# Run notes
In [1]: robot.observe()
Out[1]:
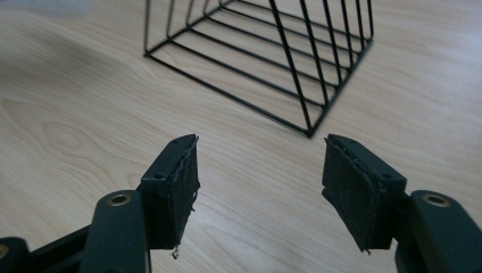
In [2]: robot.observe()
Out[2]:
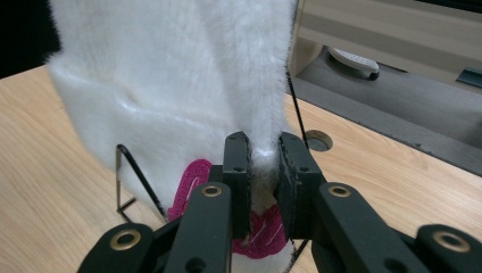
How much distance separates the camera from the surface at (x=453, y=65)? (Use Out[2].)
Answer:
Approx. 105.4 cm.
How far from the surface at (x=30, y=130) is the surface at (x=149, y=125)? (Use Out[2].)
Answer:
Approx. 36.7 cm.
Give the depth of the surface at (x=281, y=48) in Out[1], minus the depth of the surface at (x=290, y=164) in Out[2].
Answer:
18.2 cm.
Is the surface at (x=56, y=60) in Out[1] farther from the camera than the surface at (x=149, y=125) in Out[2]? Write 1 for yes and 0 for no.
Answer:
1
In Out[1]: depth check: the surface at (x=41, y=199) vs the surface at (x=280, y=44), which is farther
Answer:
The surface at (x=280, y=44).
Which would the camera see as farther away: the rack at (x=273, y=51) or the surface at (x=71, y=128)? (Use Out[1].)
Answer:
The rack at (x=273, y=51).
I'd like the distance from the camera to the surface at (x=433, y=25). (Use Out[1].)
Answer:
Approx. 29.1 cm.
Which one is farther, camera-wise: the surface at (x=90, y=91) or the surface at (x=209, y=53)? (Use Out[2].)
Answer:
The surface at (x=90, y=91).
